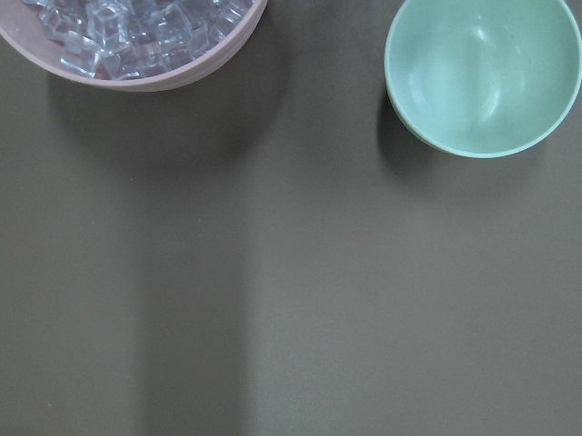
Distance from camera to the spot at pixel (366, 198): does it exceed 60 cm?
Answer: Nope
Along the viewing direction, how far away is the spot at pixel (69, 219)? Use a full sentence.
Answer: Along the camera's viewing axis, the spot at pixel (69, 219) is 35.1 cm out.
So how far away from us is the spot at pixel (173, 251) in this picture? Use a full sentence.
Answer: From the look of it, the spot at pixel (173, 251) is 34.8 cm from the camera.
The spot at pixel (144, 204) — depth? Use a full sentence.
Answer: From the look of it, the spot at pixel (144, 204) is 34.9 cm from the camera.
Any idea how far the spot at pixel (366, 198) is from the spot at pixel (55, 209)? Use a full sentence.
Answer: Measured point to point, the spot at pixel (366, 198) and the spot at pixel (55, 209) are 25.8 cm apart.
